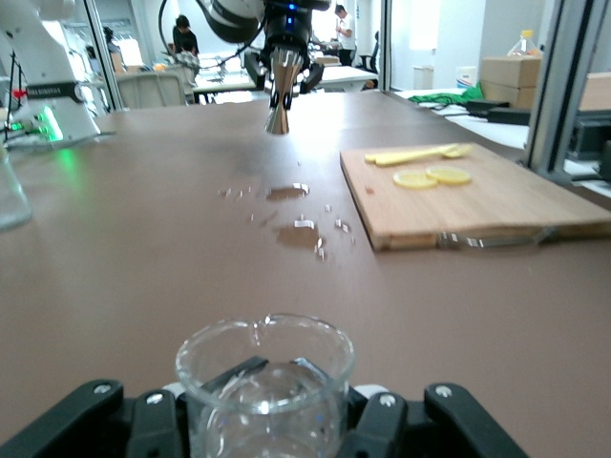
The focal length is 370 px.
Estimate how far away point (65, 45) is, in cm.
92.5
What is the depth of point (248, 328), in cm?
18.8
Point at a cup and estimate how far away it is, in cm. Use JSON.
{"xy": [265, 381], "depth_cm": 12.3}
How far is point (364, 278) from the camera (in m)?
0.319
